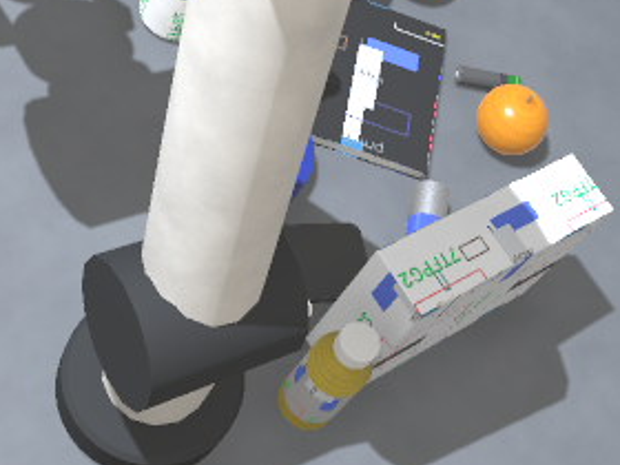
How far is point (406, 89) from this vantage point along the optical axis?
1076 millimetres

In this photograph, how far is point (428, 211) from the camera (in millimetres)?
996

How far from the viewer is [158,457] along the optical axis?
822 mm

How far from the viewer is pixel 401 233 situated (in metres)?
1.016

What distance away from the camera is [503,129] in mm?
1050

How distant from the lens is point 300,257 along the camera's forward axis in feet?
3.159

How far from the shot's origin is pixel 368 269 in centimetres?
82.6

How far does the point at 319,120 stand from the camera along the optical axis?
1.028 meters

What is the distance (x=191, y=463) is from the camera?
2.786 ft
